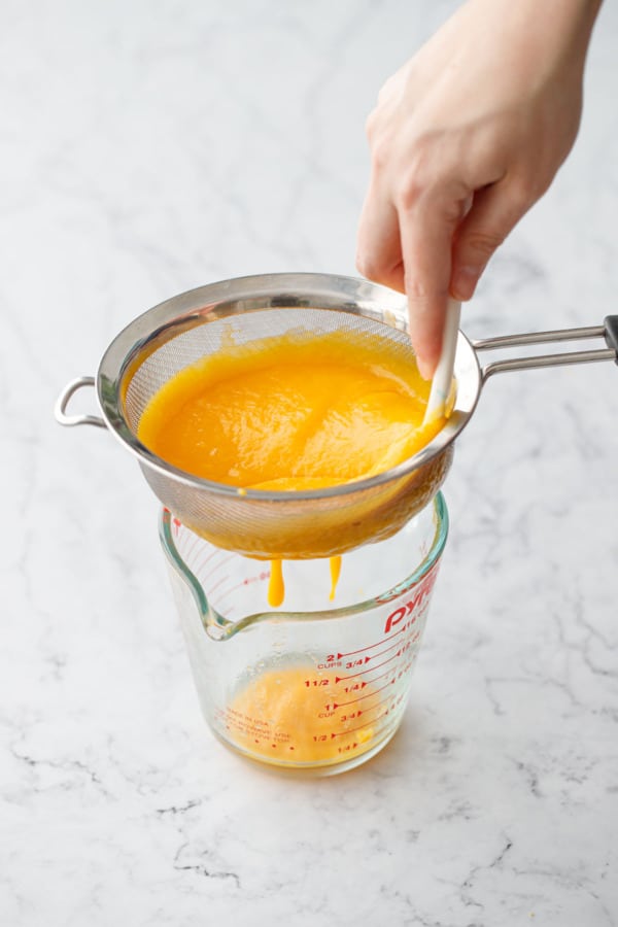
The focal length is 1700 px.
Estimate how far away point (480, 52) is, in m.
0.58
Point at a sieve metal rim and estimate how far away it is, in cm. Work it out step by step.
Location: (263, 300)
Edge pixels: (102, 358), (479, 368)
Apparent size = √((479 − 102)² + (368 − 358)²) = 377 px
Actual size ≈ 16.1 cm
Depth = focal length × actual size / apparent size = 1700 × 16.1 / 377 = 72.6 cm
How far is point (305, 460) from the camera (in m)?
0.69
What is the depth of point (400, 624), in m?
0.71
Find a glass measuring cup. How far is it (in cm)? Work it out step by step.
Location: (306, 644)
Edge pixels: (193, 666), (425, 617)
Apparent size = √((425 − 193)² + (666 − 617)²) = 237 px
Actual size ≈ 10.2 cm
Depth = focal length × actual size / apparent size = 1700 × 10.2 / 237 = 73.2 cm
